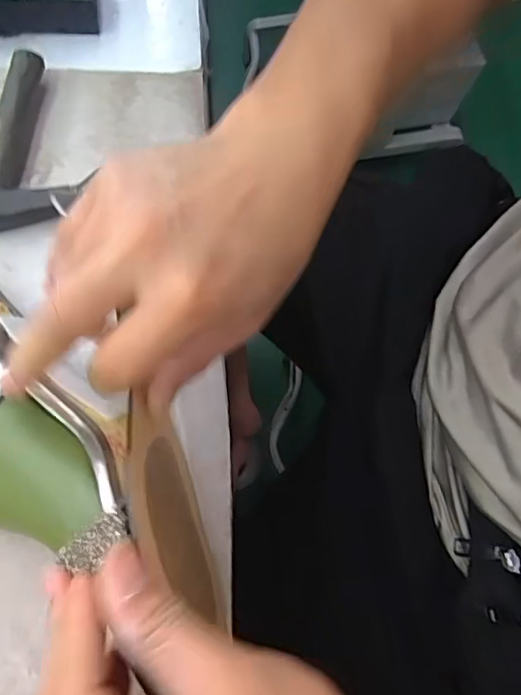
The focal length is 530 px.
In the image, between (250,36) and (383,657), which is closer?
(383,657)

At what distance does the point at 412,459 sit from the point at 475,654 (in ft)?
0.503

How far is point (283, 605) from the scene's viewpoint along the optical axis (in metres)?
0.503

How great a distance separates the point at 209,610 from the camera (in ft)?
0.829

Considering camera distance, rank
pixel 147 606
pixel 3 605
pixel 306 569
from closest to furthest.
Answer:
pixel 147 606, pixel 3 605, pixel 306 569

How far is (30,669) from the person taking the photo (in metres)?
0.270

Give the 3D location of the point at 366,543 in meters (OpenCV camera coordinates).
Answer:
(0.090, 0.174, 0.524)

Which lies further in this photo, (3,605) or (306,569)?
(306,569)

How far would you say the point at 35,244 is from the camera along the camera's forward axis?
32.3 cm

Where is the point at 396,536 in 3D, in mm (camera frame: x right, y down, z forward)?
(116, 166, 522)

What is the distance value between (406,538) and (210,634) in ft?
1.196

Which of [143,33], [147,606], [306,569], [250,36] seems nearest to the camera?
[147,606]

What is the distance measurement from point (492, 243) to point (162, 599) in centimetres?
35.2

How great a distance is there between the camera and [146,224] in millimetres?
190

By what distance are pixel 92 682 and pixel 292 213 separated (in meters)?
0.183

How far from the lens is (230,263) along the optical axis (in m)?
0.198

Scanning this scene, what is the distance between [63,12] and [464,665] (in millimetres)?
575

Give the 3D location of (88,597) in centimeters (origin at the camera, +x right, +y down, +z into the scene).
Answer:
(-6.3, 8.8, 19.1)

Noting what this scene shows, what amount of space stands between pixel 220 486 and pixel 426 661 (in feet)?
0.901

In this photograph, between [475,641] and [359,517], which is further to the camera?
[359,517]

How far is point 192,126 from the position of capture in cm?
36.0

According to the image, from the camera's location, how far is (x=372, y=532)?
1.731ft

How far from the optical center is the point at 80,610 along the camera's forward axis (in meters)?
0.187
